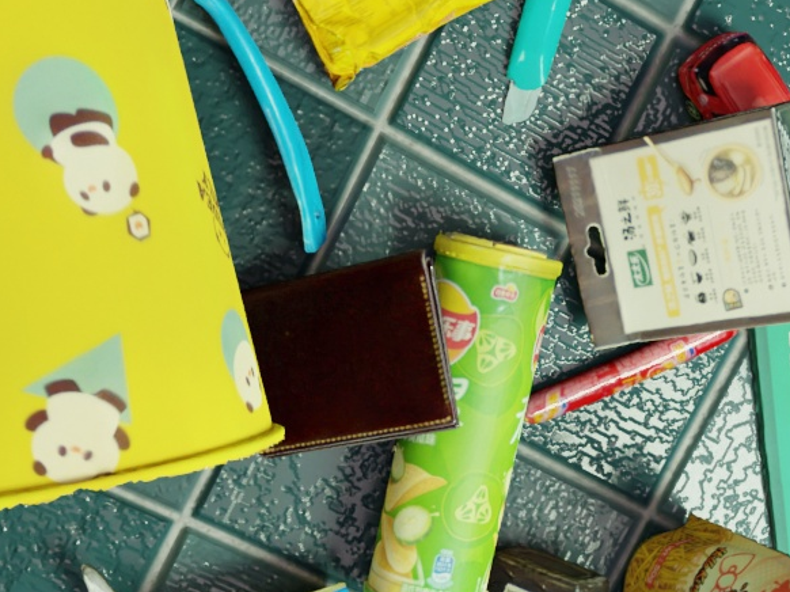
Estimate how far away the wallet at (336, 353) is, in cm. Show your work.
Opposite edges: (259, 370), (441, 338)
Physical size ≈ 10.0 cm
Size in pixels = √((441 - 259)² + (370 - 338)²) = 185 px
Focal length ≈ 1250 px
Depth = focal length · physical size / size in pixels = 1250 · 10.0 / 185 = 67.6 cm
